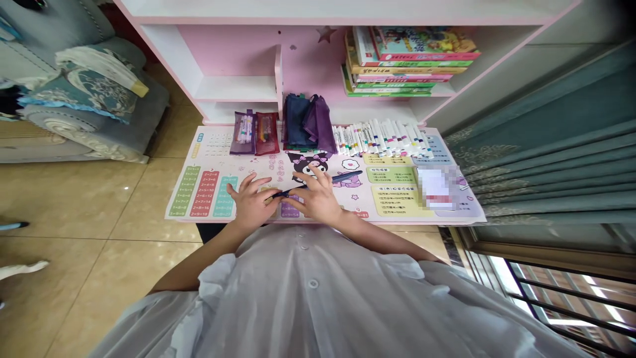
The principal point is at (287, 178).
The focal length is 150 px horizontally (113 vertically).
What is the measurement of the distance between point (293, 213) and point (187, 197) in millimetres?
290

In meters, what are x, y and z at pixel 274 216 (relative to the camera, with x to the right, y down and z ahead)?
(-0.033, 0.129, 0.397)

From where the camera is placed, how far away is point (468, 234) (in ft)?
3.592

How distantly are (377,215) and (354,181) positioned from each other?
0.419 feet

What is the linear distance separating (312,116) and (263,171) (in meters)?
0.262

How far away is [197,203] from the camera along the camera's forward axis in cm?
40.8

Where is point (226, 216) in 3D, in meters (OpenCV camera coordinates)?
(-0.156, 0.128, 0.394)

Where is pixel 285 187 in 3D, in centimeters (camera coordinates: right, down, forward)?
(-0.7, 3.1, 42.9)

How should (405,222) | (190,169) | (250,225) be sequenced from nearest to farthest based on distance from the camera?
(250,225) → (405,222) → (190,169)

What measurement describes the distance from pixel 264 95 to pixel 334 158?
33.1cm

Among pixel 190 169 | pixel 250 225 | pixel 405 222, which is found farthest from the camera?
pixel 190 169

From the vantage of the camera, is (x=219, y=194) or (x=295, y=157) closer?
(x=219, y=194)

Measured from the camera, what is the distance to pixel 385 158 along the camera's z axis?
0.473 metres

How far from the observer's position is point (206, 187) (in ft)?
1.406

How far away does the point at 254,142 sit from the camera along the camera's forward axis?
478 millimetres

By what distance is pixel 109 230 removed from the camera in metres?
1.022

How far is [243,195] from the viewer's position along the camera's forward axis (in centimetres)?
30.1

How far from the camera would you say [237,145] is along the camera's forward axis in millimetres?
475

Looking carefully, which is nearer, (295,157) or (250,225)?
(250,225)

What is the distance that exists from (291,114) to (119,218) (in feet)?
4.750

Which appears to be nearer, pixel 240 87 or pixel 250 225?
pixel 250 225

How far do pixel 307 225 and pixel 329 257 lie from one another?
19.5 centimetres

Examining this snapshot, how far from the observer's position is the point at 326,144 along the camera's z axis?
0.470m
